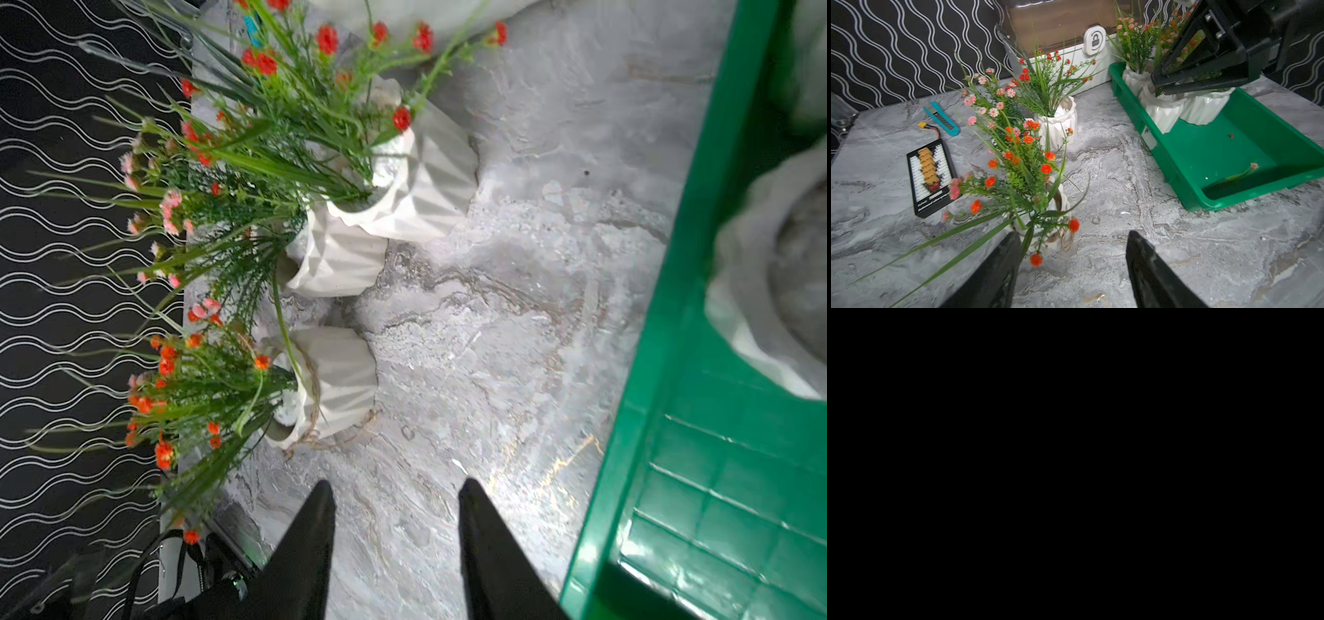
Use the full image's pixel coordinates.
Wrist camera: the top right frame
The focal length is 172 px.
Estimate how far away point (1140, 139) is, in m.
0.39
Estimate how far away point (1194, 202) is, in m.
0.26
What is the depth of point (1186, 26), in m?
0.17
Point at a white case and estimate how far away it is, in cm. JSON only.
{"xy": [1066, 24], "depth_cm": 32.1}
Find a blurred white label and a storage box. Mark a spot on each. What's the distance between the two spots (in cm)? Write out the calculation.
Blurred white label: at (1148, 133), depth ≈ 35.3 cm
Storage box: at (1169, 165), depth ≈ 30.0 cm
Difference in the image plane ≈ 5.7 cm
Depth difference = 35.3 − 30.0 = 5.3 cm
Total distance = √(difference in the image plane² + depth difference²) = √(5.7² + 5.3²) = 7.8 cm
